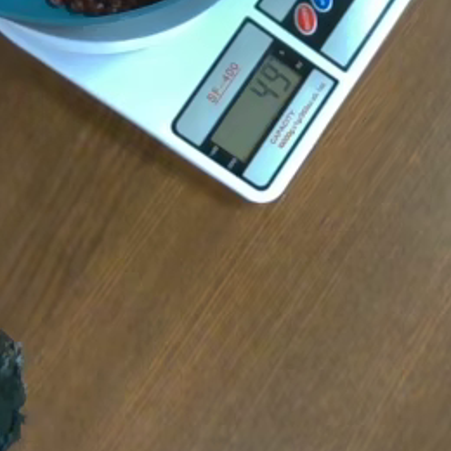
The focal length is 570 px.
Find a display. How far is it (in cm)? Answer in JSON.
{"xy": [274, 84], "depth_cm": 27.9}
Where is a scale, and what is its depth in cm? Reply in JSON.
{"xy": [231, 84], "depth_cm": 27.6}
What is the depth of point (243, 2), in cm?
27.8
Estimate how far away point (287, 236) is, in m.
0.29
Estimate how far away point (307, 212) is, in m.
0.29
